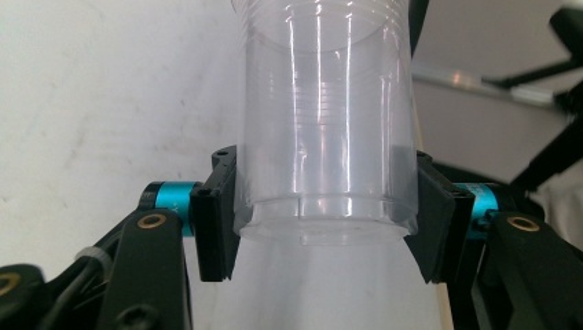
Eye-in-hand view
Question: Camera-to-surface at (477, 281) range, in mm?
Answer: 75 mm

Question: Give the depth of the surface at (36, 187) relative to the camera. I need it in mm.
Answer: 198 mm

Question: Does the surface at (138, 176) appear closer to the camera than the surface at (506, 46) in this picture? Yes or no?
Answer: yes

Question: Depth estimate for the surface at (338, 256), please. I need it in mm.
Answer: 199 mm

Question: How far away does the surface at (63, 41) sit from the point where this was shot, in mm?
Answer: 270 mm

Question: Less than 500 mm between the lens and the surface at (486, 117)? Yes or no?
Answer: no

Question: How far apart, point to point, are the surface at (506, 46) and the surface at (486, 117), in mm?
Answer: 592 mm

